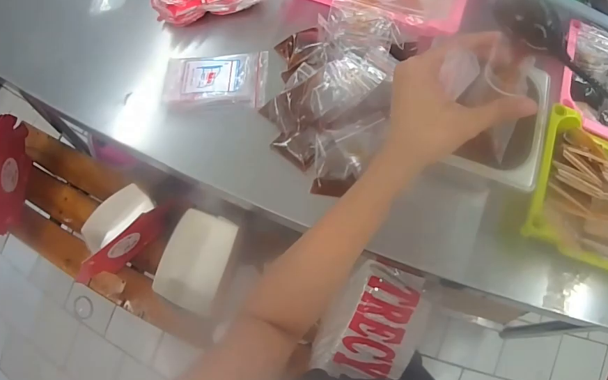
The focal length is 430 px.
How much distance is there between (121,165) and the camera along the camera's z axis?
1093mm

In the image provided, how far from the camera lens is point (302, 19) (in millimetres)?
638

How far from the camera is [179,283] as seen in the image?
2.591ft

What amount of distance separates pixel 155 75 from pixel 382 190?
0.439 metres

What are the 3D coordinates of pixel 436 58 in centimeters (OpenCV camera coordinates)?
(9.2, -9.3, 28.4)

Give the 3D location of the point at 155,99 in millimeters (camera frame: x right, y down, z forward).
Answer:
(-221, -125, 593)

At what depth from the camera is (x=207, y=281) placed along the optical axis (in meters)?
0.856

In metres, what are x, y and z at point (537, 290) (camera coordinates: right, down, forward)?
(0.288, 0.133, 0.473)

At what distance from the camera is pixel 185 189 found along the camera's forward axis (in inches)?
37.31

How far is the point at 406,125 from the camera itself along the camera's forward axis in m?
0.300

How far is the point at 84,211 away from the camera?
95.1cm

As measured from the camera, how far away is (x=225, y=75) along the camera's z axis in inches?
23.42

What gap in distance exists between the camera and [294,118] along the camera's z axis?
1.845 feet

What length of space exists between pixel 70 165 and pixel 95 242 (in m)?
0.255
